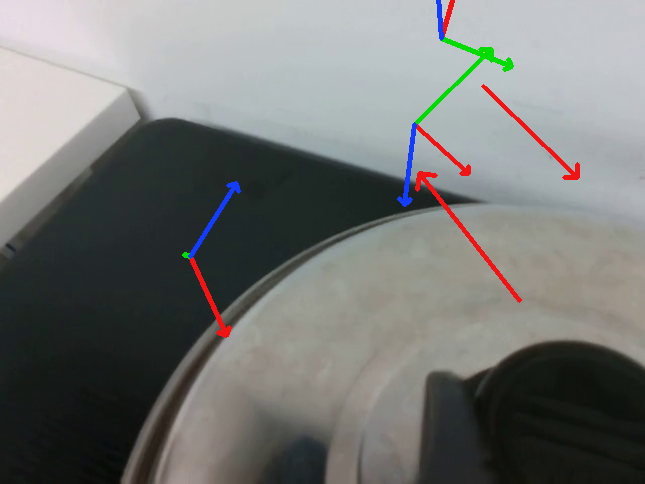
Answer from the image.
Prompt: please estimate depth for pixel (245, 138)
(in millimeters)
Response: 378 mm

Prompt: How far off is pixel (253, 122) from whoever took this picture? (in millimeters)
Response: 385 mm

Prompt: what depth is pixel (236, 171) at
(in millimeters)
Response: 360 mm

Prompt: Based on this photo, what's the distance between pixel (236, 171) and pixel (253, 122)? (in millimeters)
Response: 43 mm

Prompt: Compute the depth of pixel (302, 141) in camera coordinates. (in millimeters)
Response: 377 mm

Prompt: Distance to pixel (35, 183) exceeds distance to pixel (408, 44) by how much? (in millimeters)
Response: 73 mm

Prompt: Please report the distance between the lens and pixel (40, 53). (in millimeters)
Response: 448 mm

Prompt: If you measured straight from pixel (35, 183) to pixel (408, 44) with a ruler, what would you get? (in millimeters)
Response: 231 mm

